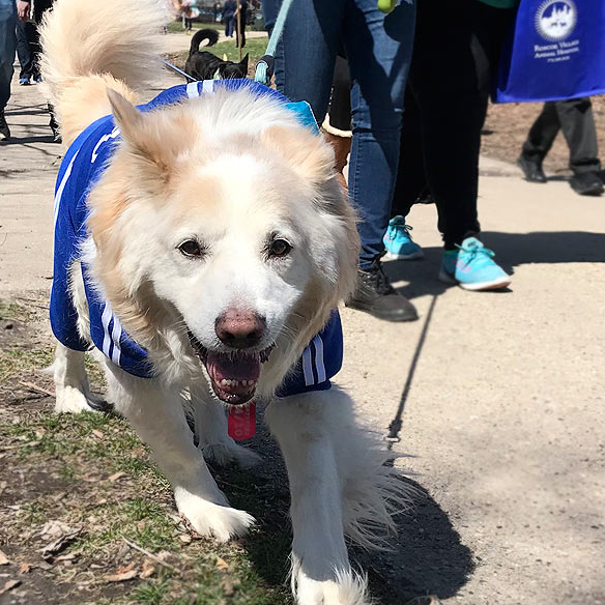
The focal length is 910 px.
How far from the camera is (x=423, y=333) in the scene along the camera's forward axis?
4.35 metres

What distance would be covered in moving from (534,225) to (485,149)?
3.86 meters

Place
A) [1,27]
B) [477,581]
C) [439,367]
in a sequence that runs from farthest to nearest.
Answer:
1. [1,27]
2. [439,367]
3. [477,581]

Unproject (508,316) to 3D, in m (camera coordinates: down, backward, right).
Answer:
(0.07, -4.58, 1.03)

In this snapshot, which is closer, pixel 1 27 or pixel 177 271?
pixel 177 271

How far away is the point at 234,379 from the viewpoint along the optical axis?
213 cm

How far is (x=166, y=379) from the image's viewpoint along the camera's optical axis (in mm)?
2386

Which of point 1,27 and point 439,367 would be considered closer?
point 439,367

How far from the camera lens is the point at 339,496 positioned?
96.0 inches

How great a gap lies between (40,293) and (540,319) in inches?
97.1

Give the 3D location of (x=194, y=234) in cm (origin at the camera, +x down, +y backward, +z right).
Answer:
(-15, -203, -24)

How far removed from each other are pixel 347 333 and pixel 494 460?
1.29m

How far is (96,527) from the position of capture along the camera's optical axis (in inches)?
100

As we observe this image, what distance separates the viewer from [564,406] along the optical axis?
11.8ft

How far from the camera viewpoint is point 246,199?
205 cm

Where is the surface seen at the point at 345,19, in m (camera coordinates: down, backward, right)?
(-1.27, -4.08, 0.19)

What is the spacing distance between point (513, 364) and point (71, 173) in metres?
2.16

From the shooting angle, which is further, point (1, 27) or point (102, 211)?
point (1, 27)

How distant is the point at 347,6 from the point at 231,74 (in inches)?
215

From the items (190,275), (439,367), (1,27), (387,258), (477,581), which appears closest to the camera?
(190,275)

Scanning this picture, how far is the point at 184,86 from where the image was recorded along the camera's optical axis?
110 inches

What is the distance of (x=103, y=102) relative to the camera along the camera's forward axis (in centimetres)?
321

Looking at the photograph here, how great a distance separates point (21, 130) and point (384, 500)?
308 inches
